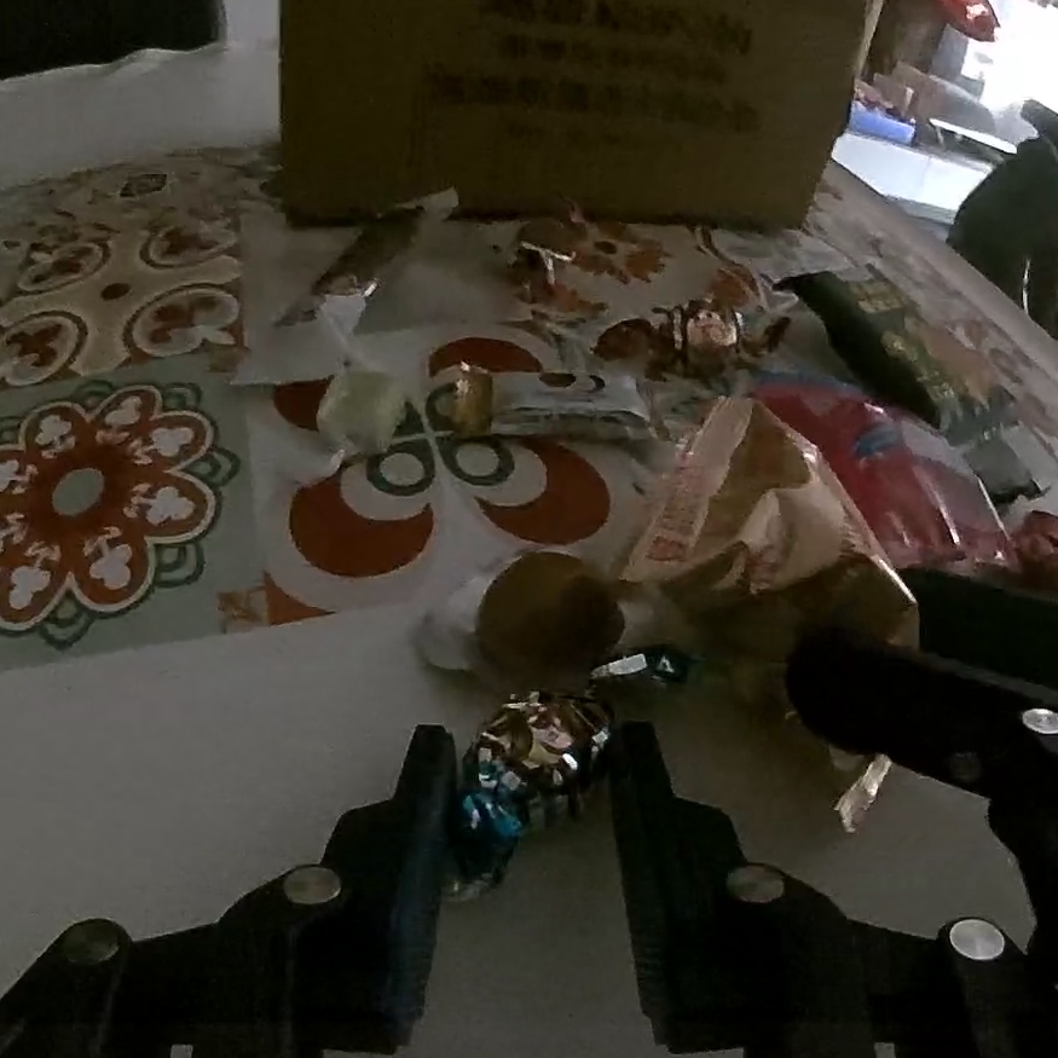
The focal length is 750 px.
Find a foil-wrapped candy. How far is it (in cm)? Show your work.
Position in the image: (529, 770)
Edge pixels: (489, 888), (556, 694)
Size in pixels = √((556 − 489)² + (888 − 694)²) = 205 px
True size ≈ 3.5 cm
Depth = focal length × true size / size in pixels = 750 × 3.5 / 205 = 12.8 cm
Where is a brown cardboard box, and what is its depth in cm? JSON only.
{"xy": [522, 28], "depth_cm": 20.6}
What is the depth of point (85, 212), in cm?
25.3
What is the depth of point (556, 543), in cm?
17.0
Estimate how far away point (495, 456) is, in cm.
18.6
